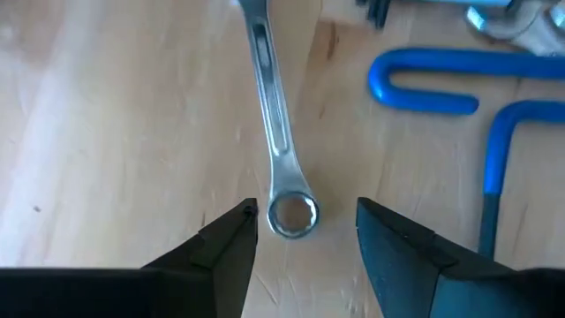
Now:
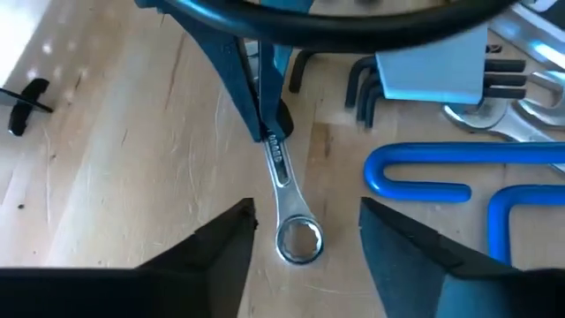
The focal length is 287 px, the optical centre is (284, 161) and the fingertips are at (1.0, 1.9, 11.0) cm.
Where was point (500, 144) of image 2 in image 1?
[519, 57]
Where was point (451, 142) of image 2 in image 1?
[468, 50]
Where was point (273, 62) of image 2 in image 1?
out of view
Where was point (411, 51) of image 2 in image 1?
out of view
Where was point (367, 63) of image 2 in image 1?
out of view
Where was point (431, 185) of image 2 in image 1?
[438, 93]
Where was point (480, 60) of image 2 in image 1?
out of view
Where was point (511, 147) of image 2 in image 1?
[530, 61]
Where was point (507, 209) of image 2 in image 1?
[512, 124]
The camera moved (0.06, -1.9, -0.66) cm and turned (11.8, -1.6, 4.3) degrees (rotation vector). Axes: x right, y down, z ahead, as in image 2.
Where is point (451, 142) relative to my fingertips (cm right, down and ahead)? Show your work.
In image 1: (468, 50)
Lens distortion: small
Corrected for the turn = (468, 50) rotated by (-11.8, 1.6, -4.3) degrees = (462, 100)
Shift in y = 100 - 142 = -42 px
Pixels from centre = 100 - 161 = -61 px
Depth = (focal length * move down - pixels from centre * move ahead) / shift = (287 * (-1.9) - (-61) * (-0.66)) / (-42) = (-545.3 - 40.26) / (-42) = -585.56 / (-42) = 13.9 cm
Right of the camera = (x - centre x) * depth / focal length = (451 - 284) * 13.9 / 287 = 8.1 cm
Down from the camera = (y - centre y) * depth / focal length = (142 - 161) * 13.9 / 287 = -0.9 cm
From the fingertips = (right, down, depth) - fingertips = (8.1, -0.9, 13.9) - (1.0, 1.9, 11.0) = (7.1, -2.8, 2.9) cm
Is that point where the fingertips would close? no
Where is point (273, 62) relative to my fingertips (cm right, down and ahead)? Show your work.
In image 1: out of view, so can't triangulate
Estimated depth: about 11.9 cm
Right of the camera = (x - centre x) * depth / focal length = (273 - 284) * 11.9 / 287 = -0.5 cm
Down from the camera = (y - centre y) * depth / focal length = (62 - 161) * 11.9 / 287 = -4.1 cm
From the fingertips = (right, down, depth) - fingertips = (-0.5, -4.1, 11.9) - (1.0, 1.9, 11.0) = (-1.5, -6.0, 0.9) cm
Is that point where the fingertips would close? no
